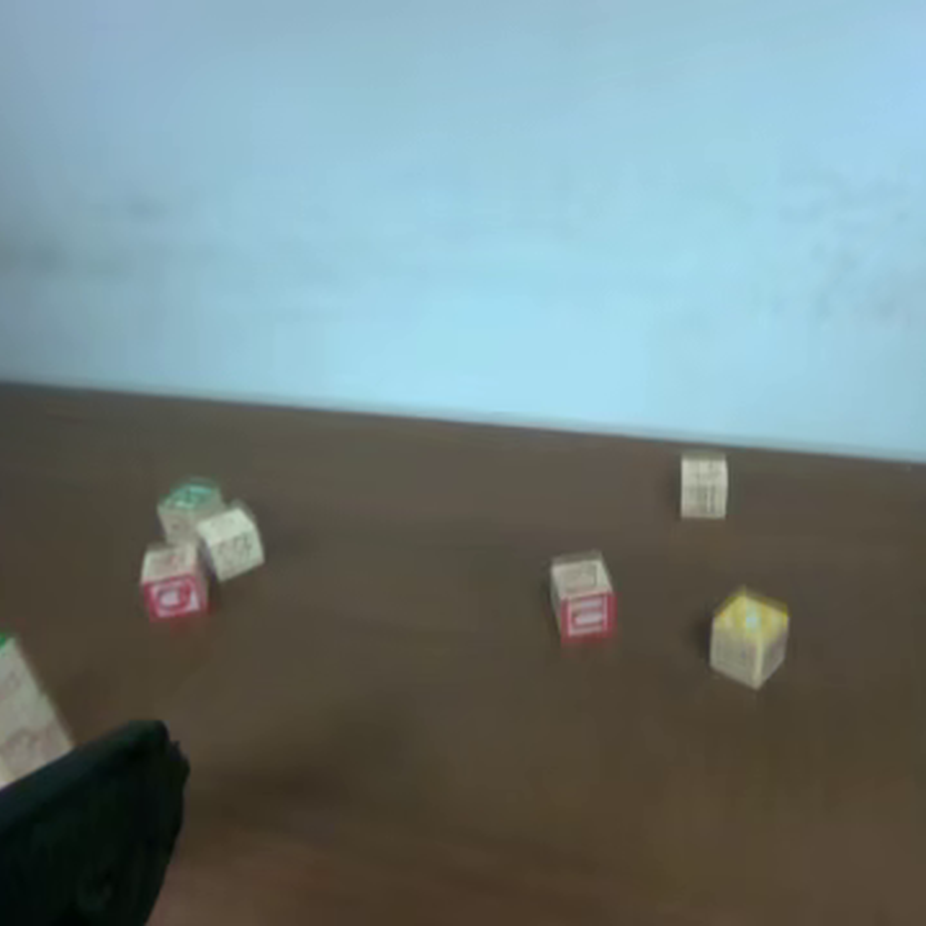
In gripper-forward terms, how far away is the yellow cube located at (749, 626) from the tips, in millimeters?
285 mm more.
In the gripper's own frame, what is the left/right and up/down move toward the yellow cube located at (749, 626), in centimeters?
In gripper coordinates, pointing the fingers straight at the yellow cube located at (749, 626) calls for a shift of 8.9 cm right and 18.6 cm down.
